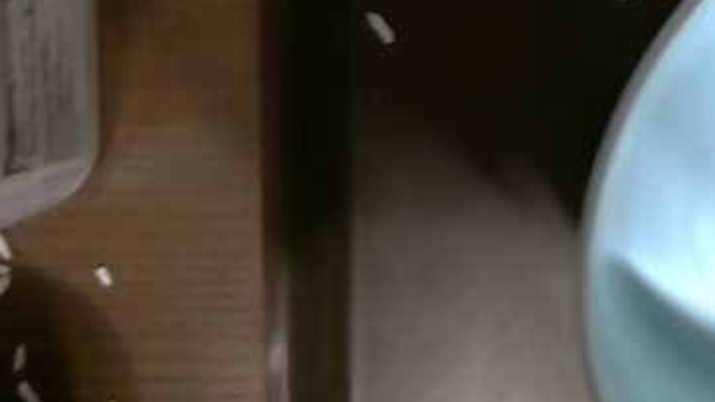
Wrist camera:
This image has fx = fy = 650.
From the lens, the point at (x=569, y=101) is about 12.6 centimetres away.
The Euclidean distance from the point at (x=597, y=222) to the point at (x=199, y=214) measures 8.3 centimetres.
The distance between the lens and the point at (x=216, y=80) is 13.7 centimetres.
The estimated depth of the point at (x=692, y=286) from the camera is 12.4 centimetres.
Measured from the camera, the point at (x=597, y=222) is 12.6 centimetres away.
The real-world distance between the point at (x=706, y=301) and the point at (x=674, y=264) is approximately 1.1 centimetres.
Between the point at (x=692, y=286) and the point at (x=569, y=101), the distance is 4.6 centimetres.
